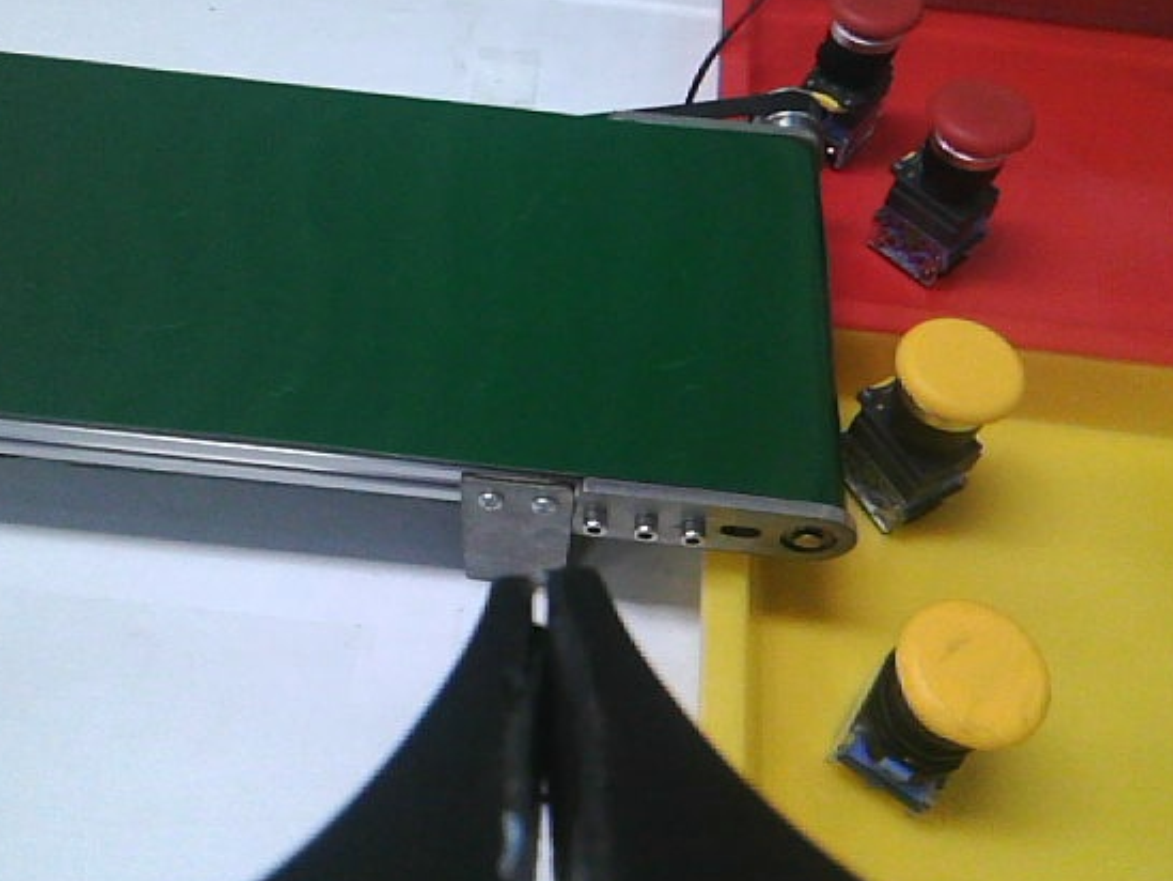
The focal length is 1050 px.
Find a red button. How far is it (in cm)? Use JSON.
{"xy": [879, 7], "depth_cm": 41.4}
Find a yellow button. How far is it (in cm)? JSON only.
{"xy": [968, 670], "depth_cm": 26.5}
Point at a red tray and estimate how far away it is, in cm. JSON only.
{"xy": [1101, 259], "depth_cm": 44.4}
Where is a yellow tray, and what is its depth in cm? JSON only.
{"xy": [1088, 527], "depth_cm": 37.2}
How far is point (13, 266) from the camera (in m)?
0.329
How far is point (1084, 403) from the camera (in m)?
0.389
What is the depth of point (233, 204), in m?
0.349
